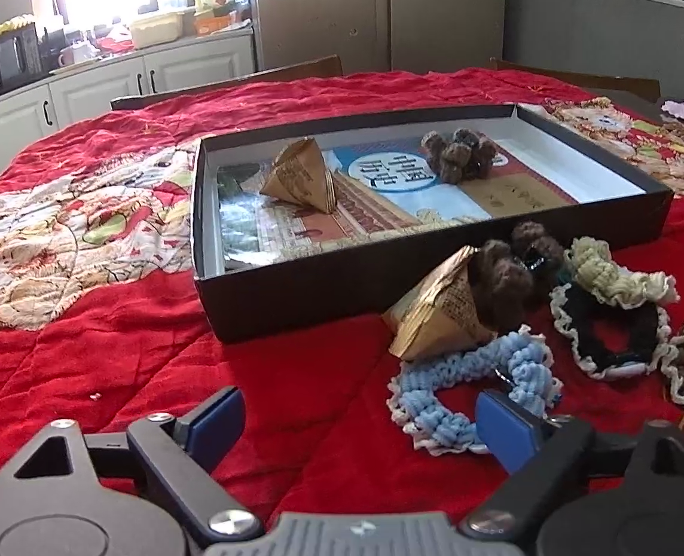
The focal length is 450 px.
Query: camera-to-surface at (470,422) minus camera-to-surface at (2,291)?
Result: -97 mm
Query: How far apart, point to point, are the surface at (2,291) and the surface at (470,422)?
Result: 326 mm
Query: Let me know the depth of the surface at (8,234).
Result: 334 mm
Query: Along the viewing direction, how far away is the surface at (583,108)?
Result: 550 mm
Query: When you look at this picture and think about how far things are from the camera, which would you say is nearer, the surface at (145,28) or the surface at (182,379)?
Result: The surface at (182,379)
